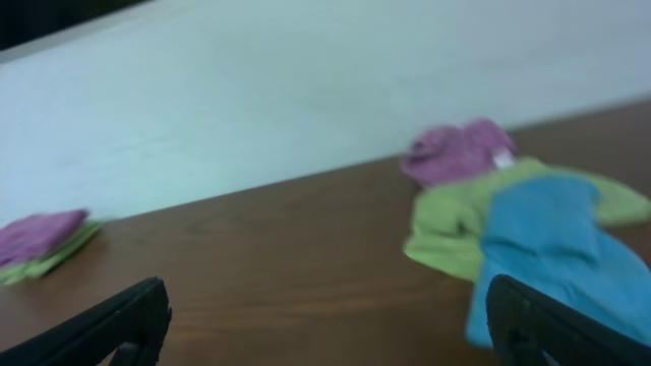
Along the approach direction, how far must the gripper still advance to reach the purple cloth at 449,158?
39.4 cm.
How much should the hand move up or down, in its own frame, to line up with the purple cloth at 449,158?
Down by 10.2 cm.
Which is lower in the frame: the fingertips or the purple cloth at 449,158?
The fingertips.
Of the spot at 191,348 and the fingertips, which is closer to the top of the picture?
The fingertips.
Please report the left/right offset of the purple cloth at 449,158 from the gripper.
Right by 18.7 cm.
